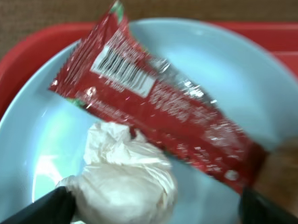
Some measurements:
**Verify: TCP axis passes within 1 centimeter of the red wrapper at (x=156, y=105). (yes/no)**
no

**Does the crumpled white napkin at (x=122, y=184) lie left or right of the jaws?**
left

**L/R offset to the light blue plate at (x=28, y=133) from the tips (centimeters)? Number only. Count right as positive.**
-6.8

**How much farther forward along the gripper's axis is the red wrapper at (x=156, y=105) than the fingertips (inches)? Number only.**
1.4

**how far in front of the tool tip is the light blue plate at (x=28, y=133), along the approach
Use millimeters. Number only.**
32

